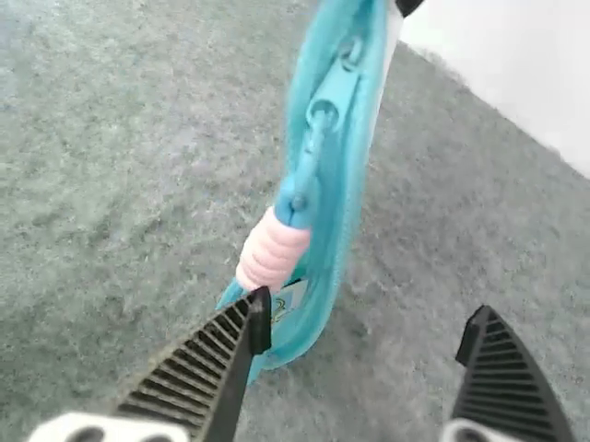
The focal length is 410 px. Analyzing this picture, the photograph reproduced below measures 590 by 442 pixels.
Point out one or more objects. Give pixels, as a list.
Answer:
- teal zip slider (318, 114)

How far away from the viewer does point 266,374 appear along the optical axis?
0.259 metres

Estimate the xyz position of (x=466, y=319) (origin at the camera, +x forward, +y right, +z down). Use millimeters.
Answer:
(310, 120, 73)

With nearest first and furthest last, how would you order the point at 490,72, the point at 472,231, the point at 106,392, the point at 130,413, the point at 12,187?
the point at 130,413 < the point at 106,392 < the point at 12,187 < the point at 472,231 < the point at 490,72

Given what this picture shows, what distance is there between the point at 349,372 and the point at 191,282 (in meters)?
0.120

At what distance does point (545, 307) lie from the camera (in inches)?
13.12

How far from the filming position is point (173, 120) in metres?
0.341

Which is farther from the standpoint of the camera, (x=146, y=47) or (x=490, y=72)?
(x=490, y=72)

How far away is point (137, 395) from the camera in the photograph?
3.23 inches

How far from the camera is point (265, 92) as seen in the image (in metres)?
0.382

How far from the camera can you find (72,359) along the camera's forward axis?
0.785 ft

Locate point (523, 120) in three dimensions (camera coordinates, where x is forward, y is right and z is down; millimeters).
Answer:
(454, 238, -110)

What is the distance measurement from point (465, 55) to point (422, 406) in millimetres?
373

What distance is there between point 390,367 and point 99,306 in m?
0.190

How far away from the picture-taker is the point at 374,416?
261 millimetres

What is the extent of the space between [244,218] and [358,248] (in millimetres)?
89

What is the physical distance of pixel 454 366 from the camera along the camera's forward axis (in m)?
0.289

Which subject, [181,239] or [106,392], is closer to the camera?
[106,392]
